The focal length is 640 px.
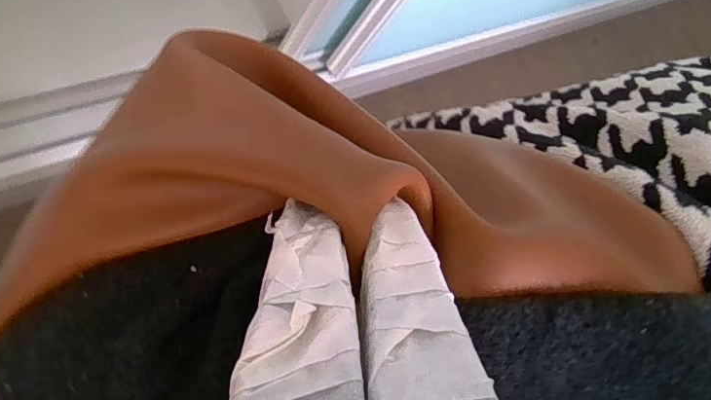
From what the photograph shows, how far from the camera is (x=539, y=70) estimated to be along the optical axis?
1.234m

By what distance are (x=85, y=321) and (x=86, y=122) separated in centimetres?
73.4

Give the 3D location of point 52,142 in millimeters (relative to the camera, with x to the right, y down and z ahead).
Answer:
(-375, -71, 755)

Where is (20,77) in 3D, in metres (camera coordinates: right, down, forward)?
(-0.420, -0.155, 0.765)

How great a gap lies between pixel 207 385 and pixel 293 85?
0.071m

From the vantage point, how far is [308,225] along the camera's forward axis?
0.389 feet

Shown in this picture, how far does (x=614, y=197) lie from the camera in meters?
0.170

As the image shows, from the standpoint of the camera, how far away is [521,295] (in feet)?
0.454

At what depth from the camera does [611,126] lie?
21.6 cm

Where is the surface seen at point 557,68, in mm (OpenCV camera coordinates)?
(372, -244, 1255)

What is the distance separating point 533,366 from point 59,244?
0.100 meters

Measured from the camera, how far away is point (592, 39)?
4.381 ft

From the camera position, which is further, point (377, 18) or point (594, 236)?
point (377, 18)

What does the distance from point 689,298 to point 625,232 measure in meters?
0.020

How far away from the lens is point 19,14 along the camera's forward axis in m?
0.798

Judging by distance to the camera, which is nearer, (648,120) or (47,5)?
(648,120)

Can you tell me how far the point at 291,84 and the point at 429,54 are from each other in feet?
2.934

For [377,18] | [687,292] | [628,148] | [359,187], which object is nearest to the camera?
[359,187]

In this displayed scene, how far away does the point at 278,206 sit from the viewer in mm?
128

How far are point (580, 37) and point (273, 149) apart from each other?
1.315 meters

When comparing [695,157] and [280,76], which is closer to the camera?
[280,76]

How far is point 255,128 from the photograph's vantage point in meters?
0.132

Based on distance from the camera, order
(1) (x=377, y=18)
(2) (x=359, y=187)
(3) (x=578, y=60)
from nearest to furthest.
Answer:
(2) (x=359, y=187), (1) (x=377, y=18), (3) (x=578, y=60)
